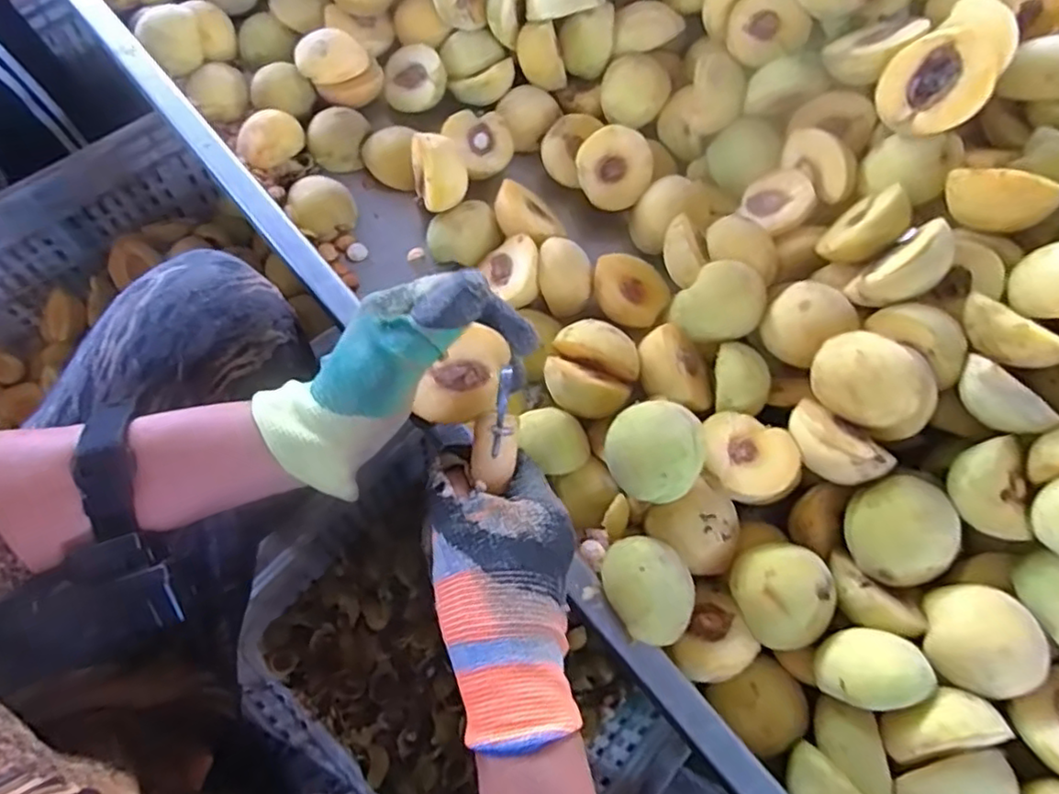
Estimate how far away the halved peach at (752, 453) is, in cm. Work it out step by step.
Edges: (705, 458), (801, 458)
Actual size across the line of sight ≈ 6.2 cm
Size in the image = 801 - 705 = 96 px
Focal length ≈ 650 px
Distance = focal length × actual size / size in the image = 650 × 6.2 / 96 = 42.0 cm
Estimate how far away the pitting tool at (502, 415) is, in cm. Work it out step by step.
Edges: (509, 364), (495, 456)
Actual size across the line of sight ≈ 4.8 cm
Size in the image = √((509 - 495)² + (456 - 364)²) = 93 px
Distance = focal length × actual size / size in the image = 650 × 4.8 / 93 = 33.5 cm
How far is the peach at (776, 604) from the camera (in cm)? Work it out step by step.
Edges: (782, 544), (782, 652)
Actual size across the line of sight ≈ 6.5 cm
Size in the image = 652 - 544 = 108 px
Distance = focal length × actual size / size in the image = 650 × 6.5 / 108 = 39.1 cm
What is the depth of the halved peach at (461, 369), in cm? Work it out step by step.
Edges: (501, 335), (424, 421)
Actual size across the line of sight ≈ 6.4 cm
Size in the image = √((501 - 424)² + (421 - 335)²) = 115 px
Distance = focal length × actual size / size in the image = 650 × 6.4 / 115 = 36.2 cm
